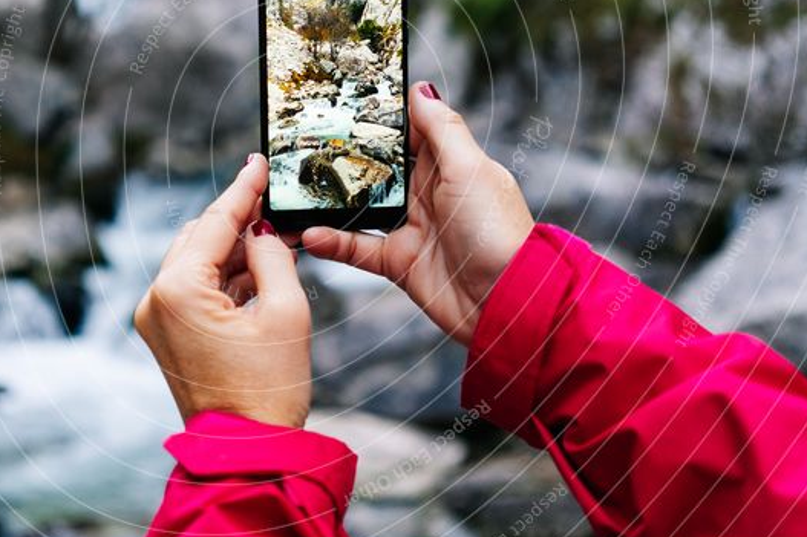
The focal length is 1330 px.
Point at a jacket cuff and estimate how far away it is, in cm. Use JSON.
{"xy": [519, 329], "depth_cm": 65.1}
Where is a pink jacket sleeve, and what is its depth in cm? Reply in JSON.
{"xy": [253, 484], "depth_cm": 57.9}
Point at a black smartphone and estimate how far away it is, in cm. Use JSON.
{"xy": [334, 69], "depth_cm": 71.9}
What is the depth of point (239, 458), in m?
0.582
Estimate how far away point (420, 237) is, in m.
0.735
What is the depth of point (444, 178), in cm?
71.6
